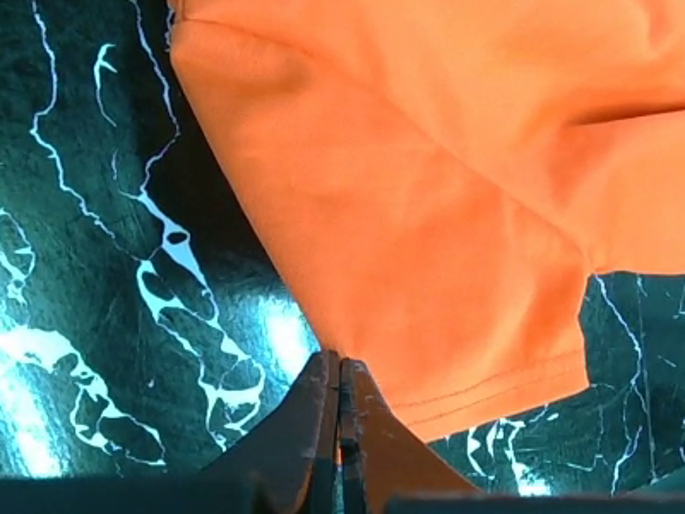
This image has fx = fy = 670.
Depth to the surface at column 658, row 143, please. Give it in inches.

11.2

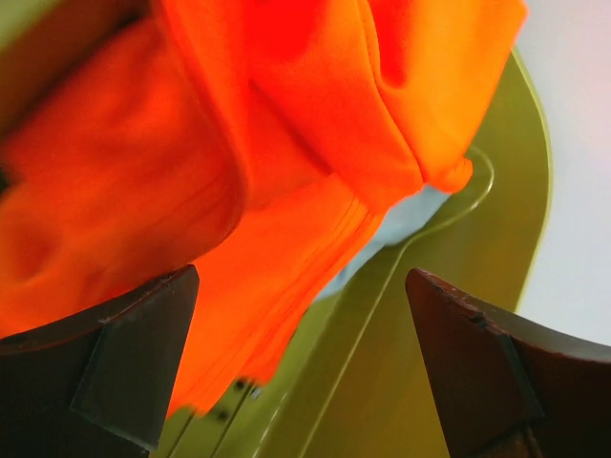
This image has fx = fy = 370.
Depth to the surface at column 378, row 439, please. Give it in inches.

9.8

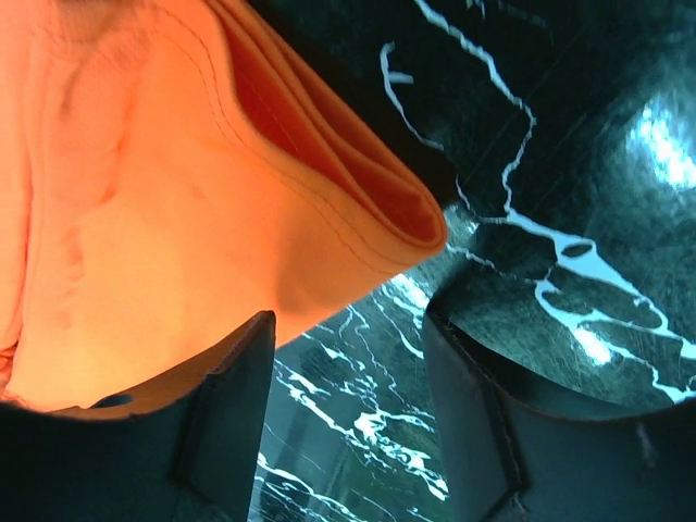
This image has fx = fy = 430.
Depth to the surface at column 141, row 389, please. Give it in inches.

3.2

